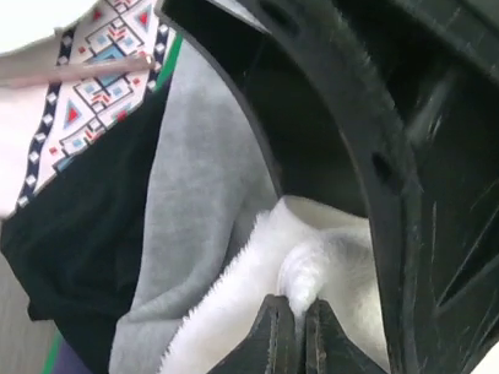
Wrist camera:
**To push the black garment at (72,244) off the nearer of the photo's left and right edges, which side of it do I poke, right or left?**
right

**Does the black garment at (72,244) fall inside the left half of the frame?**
yes

